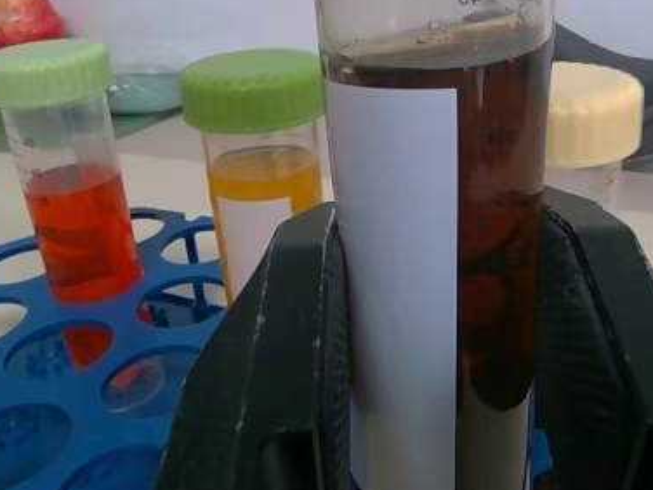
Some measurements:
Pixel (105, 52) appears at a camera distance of 0.197 m.
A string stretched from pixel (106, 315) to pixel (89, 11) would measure 0.586 m.
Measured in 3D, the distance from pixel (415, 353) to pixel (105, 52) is 0.153 m.
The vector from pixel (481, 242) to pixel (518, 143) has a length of 0.011 m.
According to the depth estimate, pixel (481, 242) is 0.073 m from the camera.
